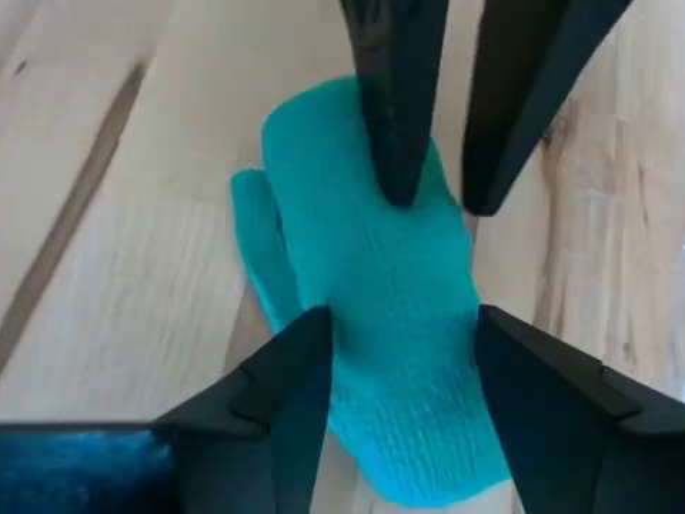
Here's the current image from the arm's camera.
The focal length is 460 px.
From where the picture was taken, the spot at pixel <488, 222> is about 15.7cm away.
The direct distance between the spot at pixel <27, 237> and the spot at pixel <488, 222> works out to 13.5cm.
The spot at pixel <301, 407> is at a depth of 7.5cm.
The distance from the camera to the spot at pixel <153, 416> is 11.8cm.
